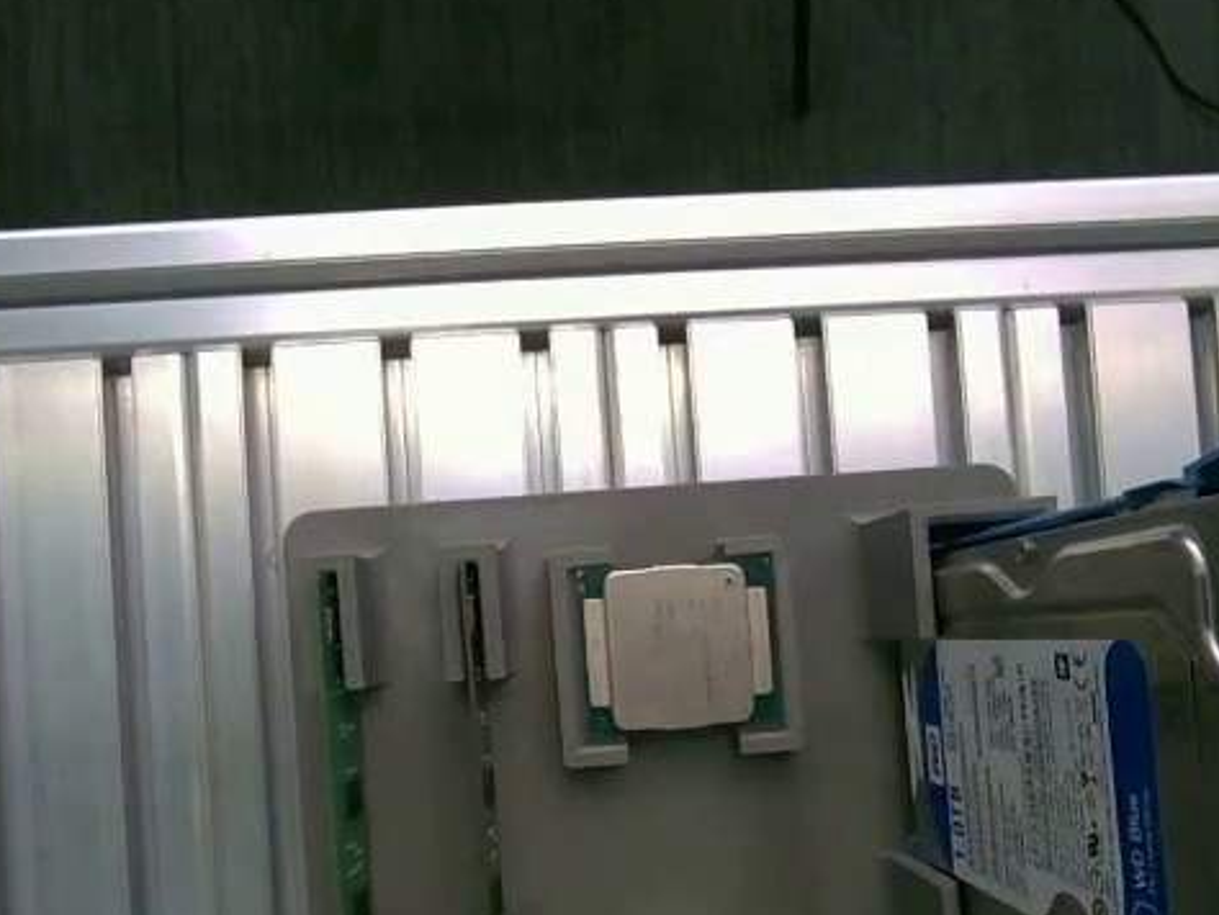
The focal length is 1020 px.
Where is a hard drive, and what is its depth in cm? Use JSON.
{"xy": [1168, 841], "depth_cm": 16.5}
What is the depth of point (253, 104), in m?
1.14
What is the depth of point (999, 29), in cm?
119.5
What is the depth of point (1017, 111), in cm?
119.0
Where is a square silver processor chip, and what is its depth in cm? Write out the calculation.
Location: (677, 618)
Edges: (674, 565), (685, 729)
Apparent size = sqrt((685 - 674)^2 + (729 - 565)^2) = 164 px
Physical size: about 4.4 cm
Distance = focal length * physical size / apparent size = 1020 * 4.4 / 164 = 27.4 cm
